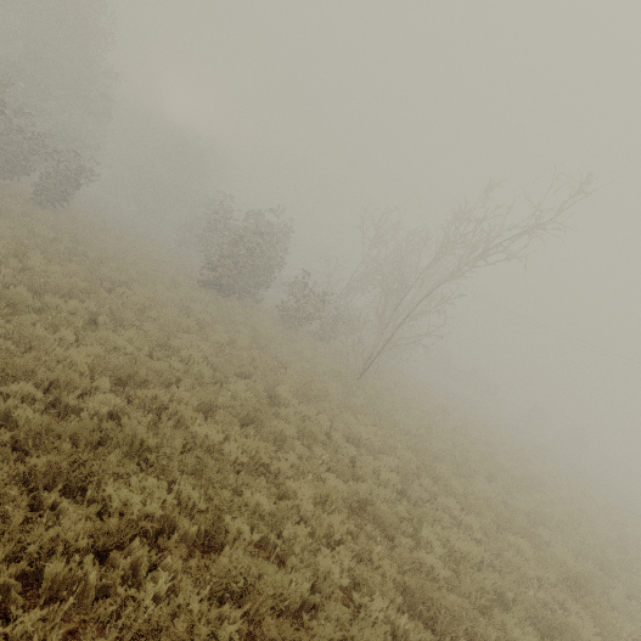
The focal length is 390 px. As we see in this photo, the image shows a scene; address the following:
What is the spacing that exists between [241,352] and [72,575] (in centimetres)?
1037

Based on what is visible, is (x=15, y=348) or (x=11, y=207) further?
(x=11, y=207)

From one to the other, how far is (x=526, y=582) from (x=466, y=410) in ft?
76.1

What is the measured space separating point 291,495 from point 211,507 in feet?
6.90

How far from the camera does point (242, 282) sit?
84.6 ft

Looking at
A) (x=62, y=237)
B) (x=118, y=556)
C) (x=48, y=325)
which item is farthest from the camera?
(x=62, y=237)

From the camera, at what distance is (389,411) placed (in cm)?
1576

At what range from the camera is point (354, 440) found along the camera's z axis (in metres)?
11.4

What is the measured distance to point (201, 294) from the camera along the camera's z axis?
19747mm

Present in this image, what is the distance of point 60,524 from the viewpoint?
414cm

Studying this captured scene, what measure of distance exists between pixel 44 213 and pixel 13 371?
18.4 metres

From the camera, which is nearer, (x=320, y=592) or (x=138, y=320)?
(x=320, y=592)

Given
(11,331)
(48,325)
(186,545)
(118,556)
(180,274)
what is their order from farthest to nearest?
(180,274), (48,325), (11,331), (186,545), (118,556)

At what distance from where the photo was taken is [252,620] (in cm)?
442

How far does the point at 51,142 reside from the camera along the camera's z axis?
29696 millimetres

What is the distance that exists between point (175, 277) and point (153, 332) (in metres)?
11.7

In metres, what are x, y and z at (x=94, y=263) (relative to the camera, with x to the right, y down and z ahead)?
(-8.94, -2.22, 14.97)

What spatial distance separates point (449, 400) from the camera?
28.6 meters

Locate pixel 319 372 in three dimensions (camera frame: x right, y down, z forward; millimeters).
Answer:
(-93, 2391, 17482)

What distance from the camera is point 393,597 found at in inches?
217

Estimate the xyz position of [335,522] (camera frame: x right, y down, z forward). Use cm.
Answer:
(23, 336, 640)
